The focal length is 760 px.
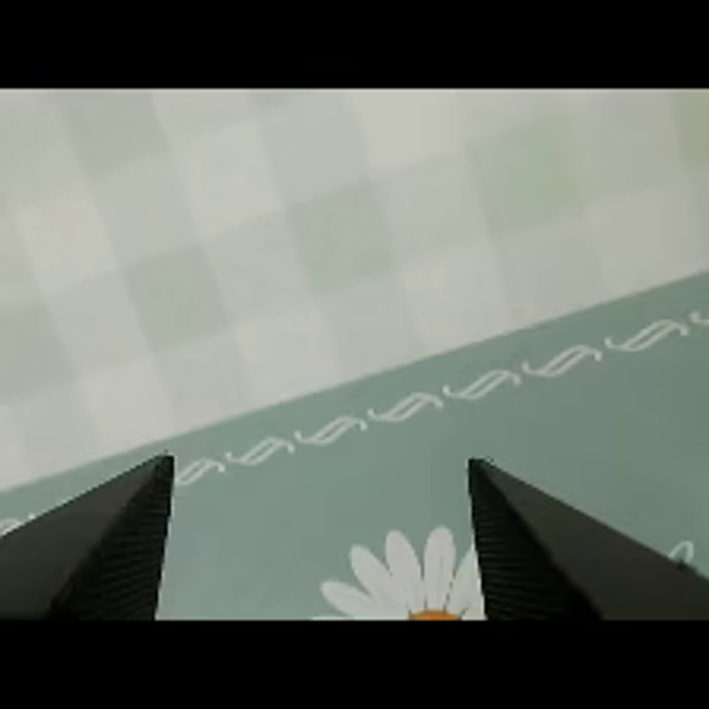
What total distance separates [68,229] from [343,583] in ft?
0.670

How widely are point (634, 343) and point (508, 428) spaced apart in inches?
2.47

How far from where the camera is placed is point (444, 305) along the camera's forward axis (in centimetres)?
32.2

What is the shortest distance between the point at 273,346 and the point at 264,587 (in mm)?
116

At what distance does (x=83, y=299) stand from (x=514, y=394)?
19.5 cm

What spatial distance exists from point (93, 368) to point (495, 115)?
207 mm

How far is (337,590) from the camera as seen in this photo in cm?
35.6

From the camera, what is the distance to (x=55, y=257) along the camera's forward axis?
34.0 cm

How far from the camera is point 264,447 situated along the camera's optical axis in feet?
1.137

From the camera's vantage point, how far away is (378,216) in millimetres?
318

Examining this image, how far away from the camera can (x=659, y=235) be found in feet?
0.996

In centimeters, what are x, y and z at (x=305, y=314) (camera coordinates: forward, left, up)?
(33.1, 1.1, 2.3)

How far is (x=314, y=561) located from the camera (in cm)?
35.4

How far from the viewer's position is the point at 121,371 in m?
0.348

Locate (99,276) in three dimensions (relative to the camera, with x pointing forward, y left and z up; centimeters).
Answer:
(34.0, 10.3, 4.0)

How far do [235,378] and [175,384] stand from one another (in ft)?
0.093

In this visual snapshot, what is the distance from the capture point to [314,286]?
32.8 centimetres

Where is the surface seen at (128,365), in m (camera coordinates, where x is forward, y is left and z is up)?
(0.347, 0.092, 0.001)
